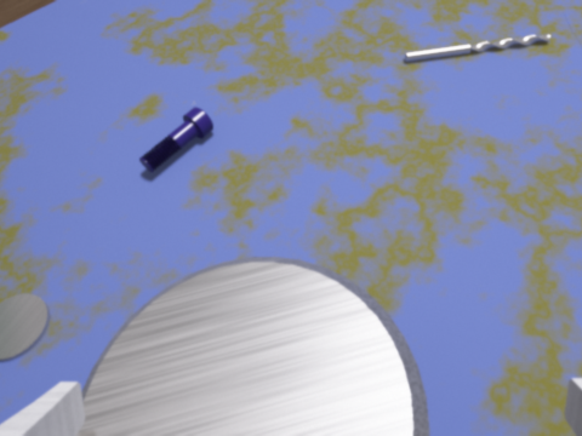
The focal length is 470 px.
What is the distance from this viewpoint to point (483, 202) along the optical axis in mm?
170

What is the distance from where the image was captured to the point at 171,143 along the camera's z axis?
0.199m

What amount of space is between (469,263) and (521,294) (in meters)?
0.019

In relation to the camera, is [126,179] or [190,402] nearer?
[190,402]

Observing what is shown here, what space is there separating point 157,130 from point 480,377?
168 mm

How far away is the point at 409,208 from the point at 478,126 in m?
0.052

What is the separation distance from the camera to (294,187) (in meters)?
0.188

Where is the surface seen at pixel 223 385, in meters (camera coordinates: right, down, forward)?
(-0.016, 0.040, 0.112)

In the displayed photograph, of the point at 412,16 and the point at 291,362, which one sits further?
the point at 412,16

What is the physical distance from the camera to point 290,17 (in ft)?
0.836

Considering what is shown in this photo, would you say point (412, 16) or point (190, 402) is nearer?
point (190, 402)

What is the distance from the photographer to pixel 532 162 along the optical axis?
0.177m

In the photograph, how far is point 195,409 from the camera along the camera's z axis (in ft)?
0.359

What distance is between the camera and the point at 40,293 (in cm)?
17.6

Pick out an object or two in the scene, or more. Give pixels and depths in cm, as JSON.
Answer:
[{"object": "can", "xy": [257, 360], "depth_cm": 11.4}, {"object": "coin", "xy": [13, 327], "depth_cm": 16.8}, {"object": "bolt", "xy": [178, 138], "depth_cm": 20.0}]

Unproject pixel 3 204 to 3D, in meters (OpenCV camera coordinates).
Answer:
(-0.120, -0.006, 0.205)

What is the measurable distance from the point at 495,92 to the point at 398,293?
108 millimetres

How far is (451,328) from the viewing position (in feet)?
0.478
